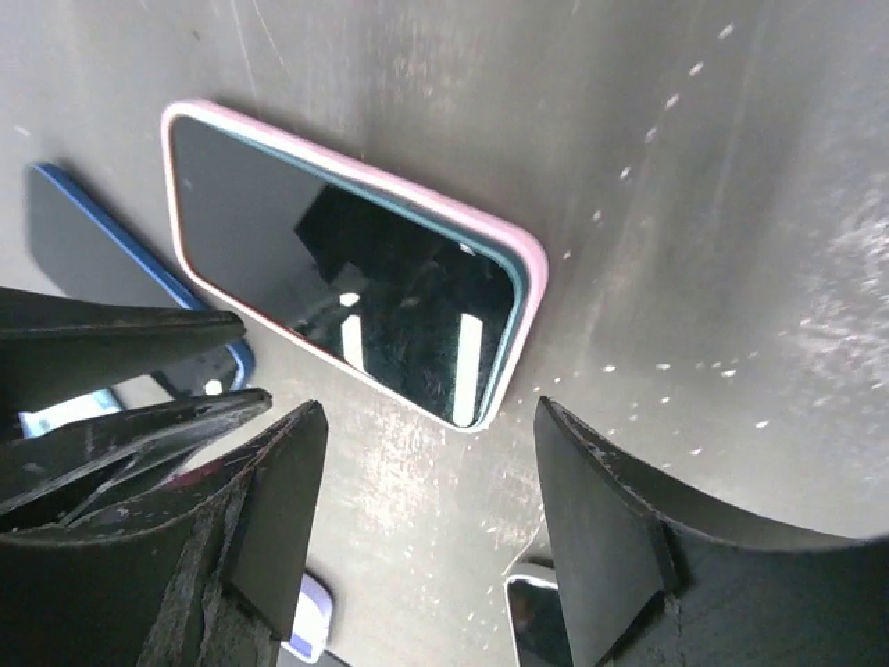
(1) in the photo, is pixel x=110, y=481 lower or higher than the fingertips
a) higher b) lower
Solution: b
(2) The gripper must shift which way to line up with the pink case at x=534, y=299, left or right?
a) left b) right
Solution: b
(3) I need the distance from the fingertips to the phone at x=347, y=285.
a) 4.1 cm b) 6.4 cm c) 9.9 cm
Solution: b
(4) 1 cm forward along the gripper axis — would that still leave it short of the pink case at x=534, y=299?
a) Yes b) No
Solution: a
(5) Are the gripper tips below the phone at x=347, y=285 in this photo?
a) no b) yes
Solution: b
